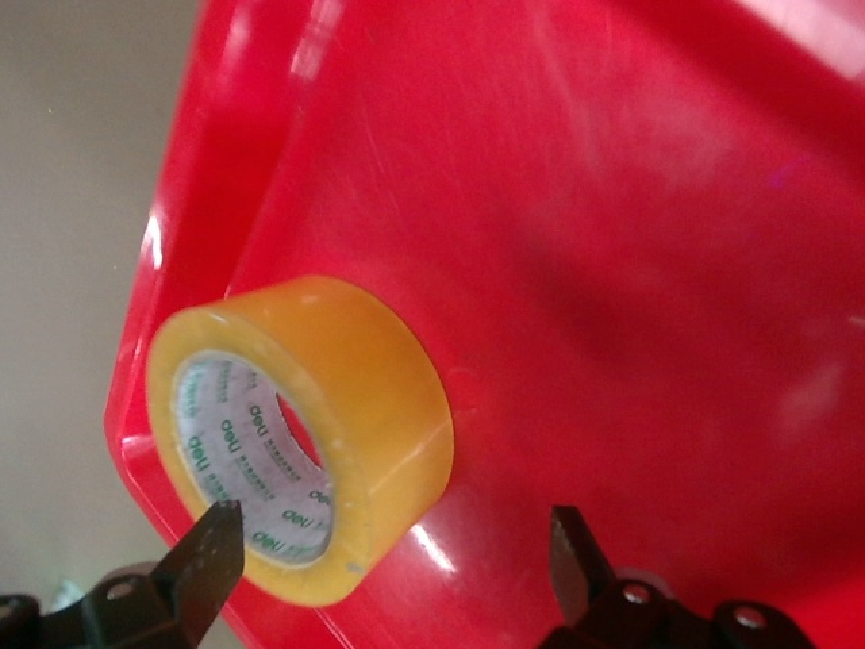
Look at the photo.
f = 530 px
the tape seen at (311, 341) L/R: Left.
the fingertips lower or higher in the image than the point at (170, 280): Lower.
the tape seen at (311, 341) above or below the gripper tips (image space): Above.
